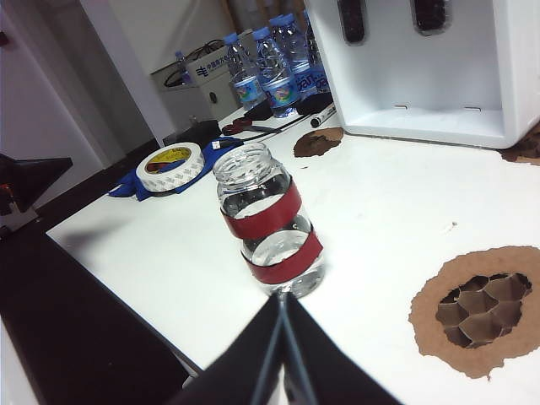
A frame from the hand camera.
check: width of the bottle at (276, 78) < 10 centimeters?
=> Yep
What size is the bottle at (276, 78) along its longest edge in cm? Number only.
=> 16.4
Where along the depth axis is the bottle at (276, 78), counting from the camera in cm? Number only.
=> 74.1
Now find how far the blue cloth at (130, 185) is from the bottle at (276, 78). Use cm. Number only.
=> 34.3
